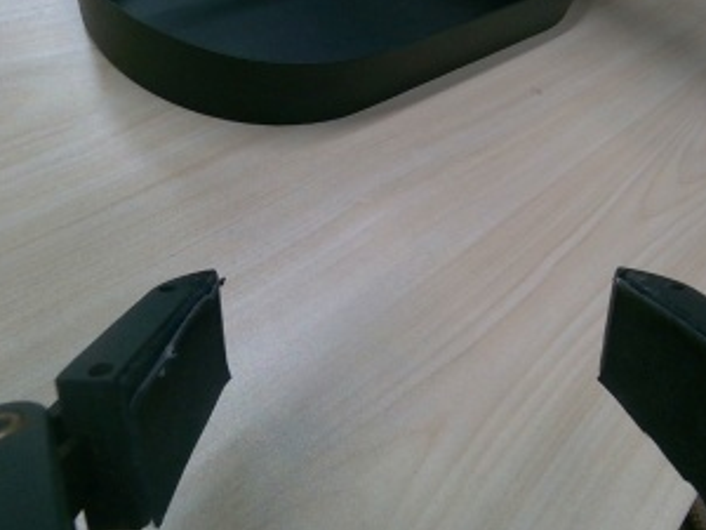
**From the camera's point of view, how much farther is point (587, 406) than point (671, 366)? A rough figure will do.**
9cm

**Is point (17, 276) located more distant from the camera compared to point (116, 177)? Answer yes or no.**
no

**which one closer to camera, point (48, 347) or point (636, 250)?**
point (48, 347)

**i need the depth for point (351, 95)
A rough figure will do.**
20cm

